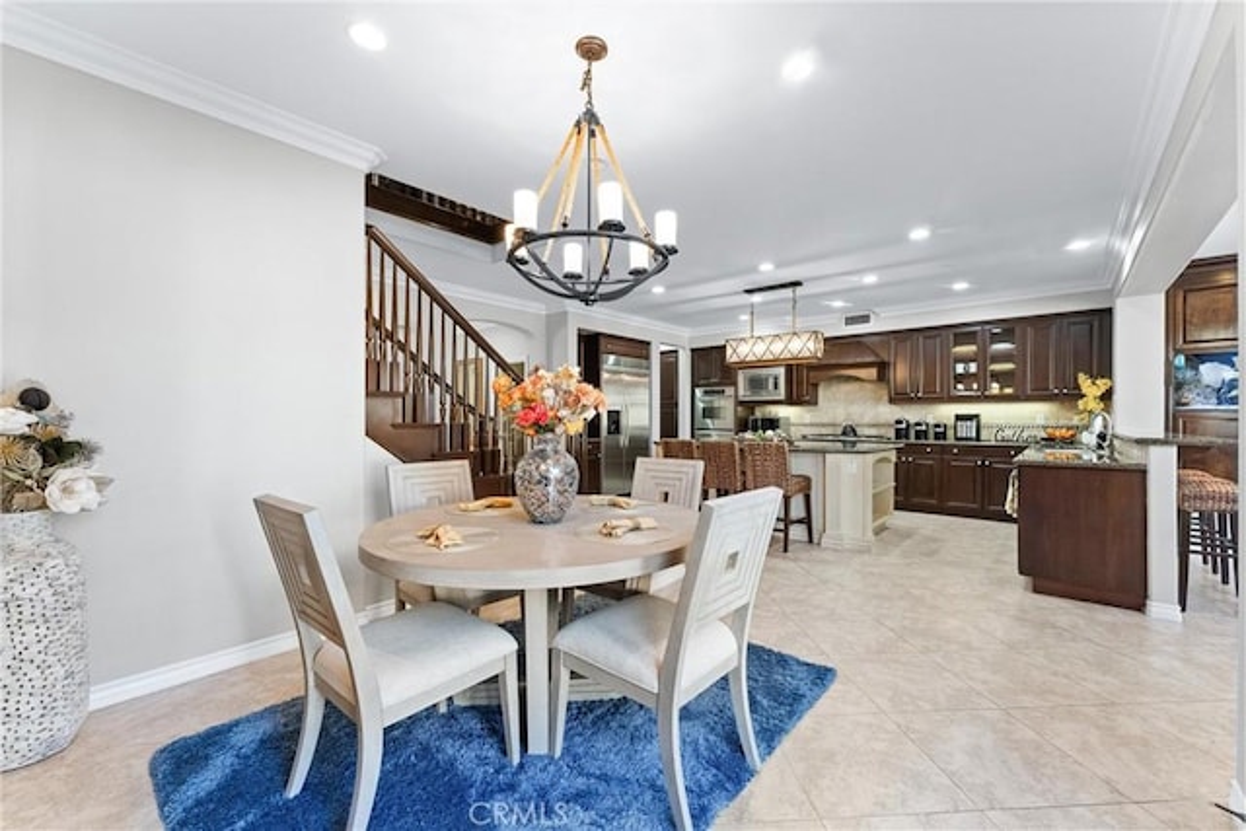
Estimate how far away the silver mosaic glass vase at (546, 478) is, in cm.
211.7
